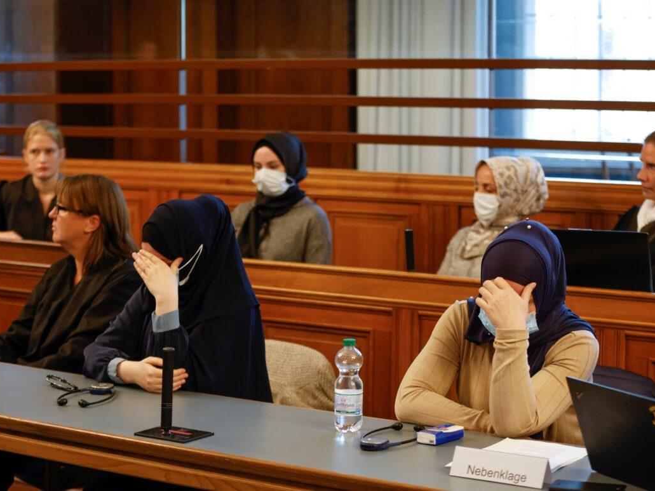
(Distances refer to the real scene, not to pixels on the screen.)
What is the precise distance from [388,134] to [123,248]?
5507mm

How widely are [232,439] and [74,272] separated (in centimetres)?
285

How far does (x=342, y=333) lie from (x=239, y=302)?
6.22 feet

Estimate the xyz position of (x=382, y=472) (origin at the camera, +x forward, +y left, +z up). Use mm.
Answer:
(3896, -119, -491)

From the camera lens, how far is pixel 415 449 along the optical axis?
4268 mm

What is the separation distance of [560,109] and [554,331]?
598 cm

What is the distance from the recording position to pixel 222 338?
18.3ft

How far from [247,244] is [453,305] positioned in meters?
4.30

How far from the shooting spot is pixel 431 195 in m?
10.5

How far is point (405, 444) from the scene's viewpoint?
4.34 meters

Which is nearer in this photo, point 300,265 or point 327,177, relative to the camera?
point 300,265

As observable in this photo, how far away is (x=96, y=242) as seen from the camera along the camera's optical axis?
269 inches

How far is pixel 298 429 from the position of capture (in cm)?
458

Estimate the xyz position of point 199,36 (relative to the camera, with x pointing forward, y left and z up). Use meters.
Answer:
(13.97, 0.99, 1.62)

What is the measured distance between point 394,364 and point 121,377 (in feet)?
6.72

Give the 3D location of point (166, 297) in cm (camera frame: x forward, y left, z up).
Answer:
(535, 48, -15)

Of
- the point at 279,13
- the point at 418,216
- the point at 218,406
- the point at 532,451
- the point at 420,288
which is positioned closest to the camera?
the point at 532,451

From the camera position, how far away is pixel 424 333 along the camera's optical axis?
23.5 feet

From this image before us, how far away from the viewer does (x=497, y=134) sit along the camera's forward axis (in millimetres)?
11960

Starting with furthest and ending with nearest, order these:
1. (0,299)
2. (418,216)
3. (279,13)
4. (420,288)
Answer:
(279,13) → (418,216) → (0,299) → (420,288)

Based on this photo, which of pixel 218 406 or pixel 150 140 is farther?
pixel 150 140

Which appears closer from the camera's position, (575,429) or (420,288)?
(575,429)

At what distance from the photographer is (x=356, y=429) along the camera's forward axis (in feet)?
14.9
